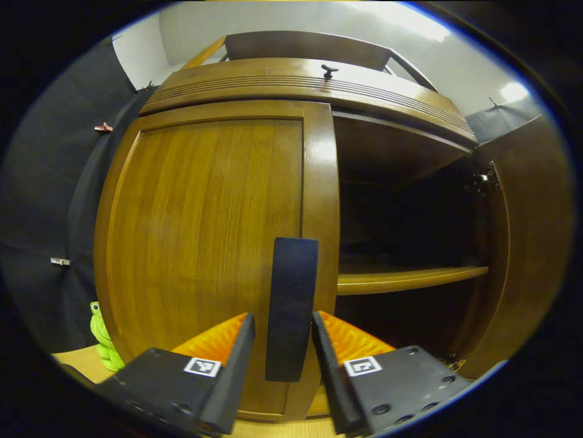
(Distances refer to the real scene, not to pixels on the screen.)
Between the spot at column 331, row 359 and the spot at column 292, row 239, what's the distance?
Just about 0.087m.
Between the spot at column 228, row 326 and the spot at column 328, row 235, what's the distance?
Just about 0.116m.
Between the spot at column 342, row 137 and the spot at column 149, row 198, what's the distance?
Just about 0.268m.
